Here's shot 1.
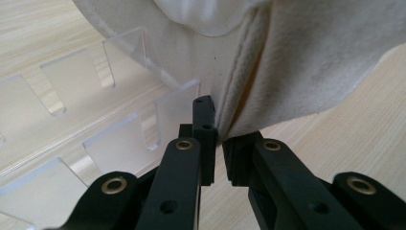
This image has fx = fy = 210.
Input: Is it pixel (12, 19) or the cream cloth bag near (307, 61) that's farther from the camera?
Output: pixel (12, 19)
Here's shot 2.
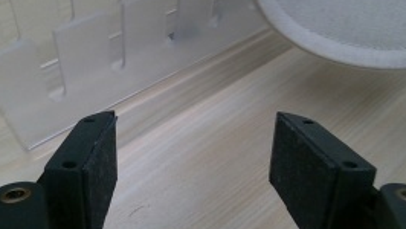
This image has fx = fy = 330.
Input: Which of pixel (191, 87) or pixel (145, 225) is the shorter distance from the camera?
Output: pixel (145, 225)
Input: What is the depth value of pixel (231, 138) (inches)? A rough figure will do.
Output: 8
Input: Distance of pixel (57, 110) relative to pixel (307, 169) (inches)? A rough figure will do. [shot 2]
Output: 6
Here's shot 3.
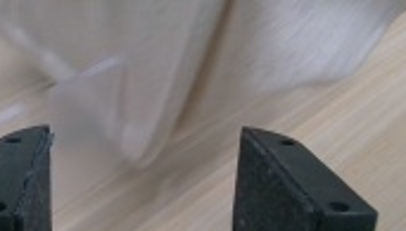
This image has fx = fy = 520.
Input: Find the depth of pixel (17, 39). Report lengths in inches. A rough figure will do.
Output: 8
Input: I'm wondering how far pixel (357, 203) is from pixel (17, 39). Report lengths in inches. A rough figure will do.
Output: 7
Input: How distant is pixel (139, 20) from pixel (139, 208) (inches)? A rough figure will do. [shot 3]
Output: 3
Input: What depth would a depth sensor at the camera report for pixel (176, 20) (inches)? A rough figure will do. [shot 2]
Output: 8
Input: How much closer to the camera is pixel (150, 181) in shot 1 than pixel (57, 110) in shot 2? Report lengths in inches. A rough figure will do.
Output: 4
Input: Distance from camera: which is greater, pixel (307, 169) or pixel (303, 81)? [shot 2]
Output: pixel (303, 81)
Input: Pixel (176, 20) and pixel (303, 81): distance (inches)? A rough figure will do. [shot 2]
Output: 4
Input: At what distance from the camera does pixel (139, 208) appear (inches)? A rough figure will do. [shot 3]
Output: 8
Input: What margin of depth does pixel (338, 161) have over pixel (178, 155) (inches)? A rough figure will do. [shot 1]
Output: 4
